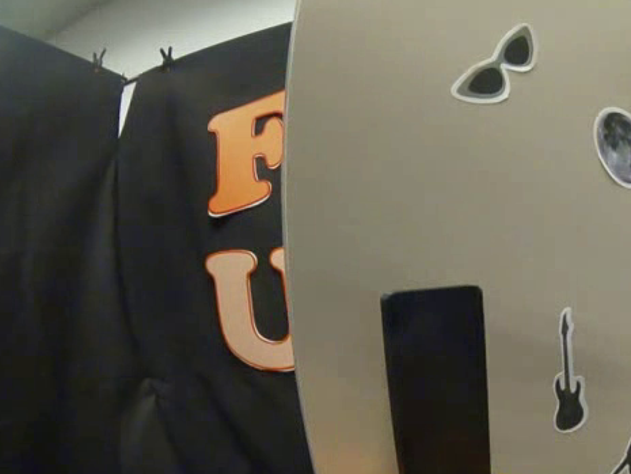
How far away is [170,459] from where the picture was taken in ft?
2.944

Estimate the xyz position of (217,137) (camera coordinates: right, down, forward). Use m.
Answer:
(-0.235, -0.260, 0.993)

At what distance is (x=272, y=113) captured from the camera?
3.065ft

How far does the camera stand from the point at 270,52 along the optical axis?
979 mm

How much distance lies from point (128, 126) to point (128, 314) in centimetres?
55.0

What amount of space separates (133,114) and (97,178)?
8.62 inches

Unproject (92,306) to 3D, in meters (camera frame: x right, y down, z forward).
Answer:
(-0.544, 0.157, 0.958)

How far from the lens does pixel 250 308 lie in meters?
0.911

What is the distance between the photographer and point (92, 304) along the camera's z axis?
0.959 m

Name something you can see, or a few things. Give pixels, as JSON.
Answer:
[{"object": "black vertical handle", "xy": [433, 402]}, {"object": "shoe cabinet door", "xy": [529, 239]}]

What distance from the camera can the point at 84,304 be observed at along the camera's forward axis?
0.946 meters

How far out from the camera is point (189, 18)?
121.1 centimetres

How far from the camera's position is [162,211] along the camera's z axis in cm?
102.6

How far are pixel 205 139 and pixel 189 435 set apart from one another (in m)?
0.771

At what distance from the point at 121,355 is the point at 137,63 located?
3.146 ft
